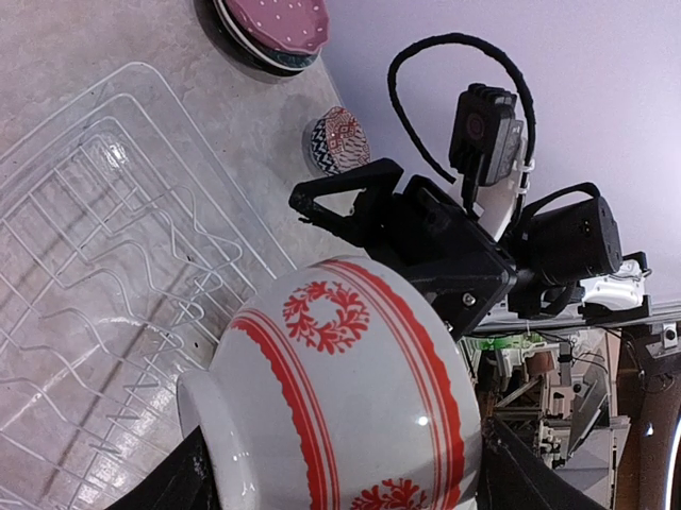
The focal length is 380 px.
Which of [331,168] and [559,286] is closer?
[559,286]

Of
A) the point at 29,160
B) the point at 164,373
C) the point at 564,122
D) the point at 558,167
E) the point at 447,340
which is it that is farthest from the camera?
the point at 558,167

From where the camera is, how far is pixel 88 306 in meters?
0.26

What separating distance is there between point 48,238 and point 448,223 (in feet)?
0.99

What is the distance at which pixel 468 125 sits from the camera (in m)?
0.19

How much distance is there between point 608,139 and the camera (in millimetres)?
527

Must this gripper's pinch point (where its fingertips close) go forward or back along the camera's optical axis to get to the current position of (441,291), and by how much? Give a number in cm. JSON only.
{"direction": "forward", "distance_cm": 10.1}

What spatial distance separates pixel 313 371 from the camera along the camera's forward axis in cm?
9.0

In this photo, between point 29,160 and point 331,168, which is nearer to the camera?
point 29,160

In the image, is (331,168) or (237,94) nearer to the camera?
(237,94)

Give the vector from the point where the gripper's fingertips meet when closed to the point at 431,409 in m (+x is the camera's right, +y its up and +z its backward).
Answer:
(0.020, 0.014, 0.010)

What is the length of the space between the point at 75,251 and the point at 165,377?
14.3 cm

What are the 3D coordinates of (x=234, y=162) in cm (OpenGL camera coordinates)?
(-12.6, 11.0, -42.1)

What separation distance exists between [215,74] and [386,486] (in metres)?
0.46

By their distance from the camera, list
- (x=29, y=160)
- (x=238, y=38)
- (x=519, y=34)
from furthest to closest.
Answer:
(x=519, y=34) > (x=238, y=38) > (x=29, y=160)

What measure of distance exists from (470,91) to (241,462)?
0.639ft

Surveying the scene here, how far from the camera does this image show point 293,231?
1.622 ft

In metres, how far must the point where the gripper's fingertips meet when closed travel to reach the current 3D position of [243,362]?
0.04

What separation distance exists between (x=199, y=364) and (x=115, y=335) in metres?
0.10

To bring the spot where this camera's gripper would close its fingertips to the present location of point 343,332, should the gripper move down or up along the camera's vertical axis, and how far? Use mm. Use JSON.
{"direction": "up", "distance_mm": 31}

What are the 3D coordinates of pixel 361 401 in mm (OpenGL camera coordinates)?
(5, -34, -85)

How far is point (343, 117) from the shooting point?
1.742ft

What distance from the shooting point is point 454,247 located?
0.21m

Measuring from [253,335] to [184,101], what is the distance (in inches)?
14.16

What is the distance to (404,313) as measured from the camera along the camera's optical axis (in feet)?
0.32

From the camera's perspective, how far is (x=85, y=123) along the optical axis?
0.27 m

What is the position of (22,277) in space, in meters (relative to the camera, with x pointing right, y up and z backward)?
(-0.248, -0.017, -0.218)
